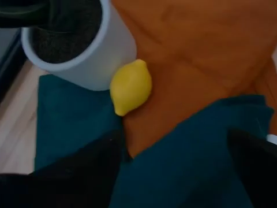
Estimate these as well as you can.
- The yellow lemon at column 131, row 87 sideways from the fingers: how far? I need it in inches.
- I'd say 1.5in to the left.
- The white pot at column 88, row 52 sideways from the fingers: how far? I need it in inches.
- I'd say 2.9in to the left.
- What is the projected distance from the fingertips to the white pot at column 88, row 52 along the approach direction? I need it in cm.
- Roughly 7.4cm ahead of the tips.
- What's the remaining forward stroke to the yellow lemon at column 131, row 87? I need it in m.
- 0.091m ahead.
